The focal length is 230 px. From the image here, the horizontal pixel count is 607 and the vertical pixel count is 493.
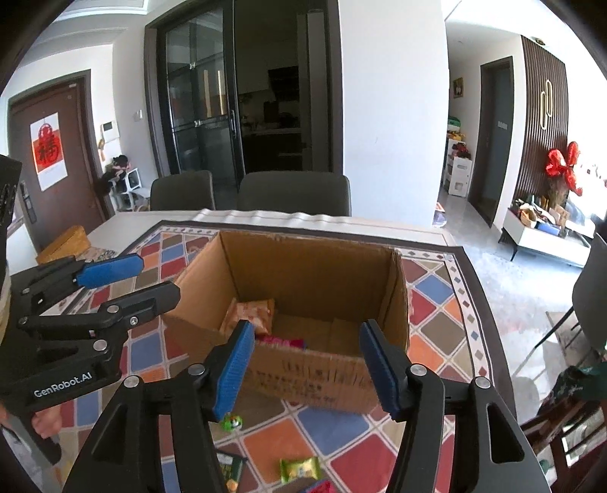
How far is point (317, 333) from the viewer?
0.33 metres

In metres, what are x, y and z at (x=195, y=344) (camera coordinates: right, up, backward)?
(-0.110, -0.082, -0.203)

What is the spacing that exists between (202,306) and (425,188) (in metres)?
1.35

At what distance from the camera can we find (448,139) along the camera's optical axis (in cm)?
271.0

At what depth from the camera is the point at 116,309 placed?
0.288 feet

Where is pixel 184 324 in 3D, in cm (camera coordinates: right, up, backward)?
(-10.8, -5.5, -18.2)

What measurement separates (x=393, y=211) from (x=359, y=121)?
581 mm

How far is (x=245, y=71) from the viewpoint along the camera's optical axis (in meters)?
2.59

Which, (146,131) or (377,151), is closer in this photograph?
(377,151)

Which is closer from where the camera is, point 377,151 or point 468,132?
point 377,151

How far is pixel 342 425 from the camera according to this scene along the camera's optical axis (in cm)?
22.5

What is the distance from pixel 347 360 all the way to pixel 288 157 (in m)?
3.41

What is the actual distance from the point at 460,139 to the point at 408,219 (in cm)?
264.5

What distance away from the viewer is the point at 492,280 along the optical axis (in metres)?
1.41

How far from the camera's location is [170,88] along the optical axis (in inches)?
48.90

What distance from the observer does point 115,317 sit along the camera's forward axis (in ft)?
0.28

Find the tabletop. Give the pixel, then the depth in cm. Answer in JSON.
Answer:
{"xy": [436, 288], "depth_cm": 40.0}

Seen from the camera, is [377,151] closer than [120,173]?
Yes
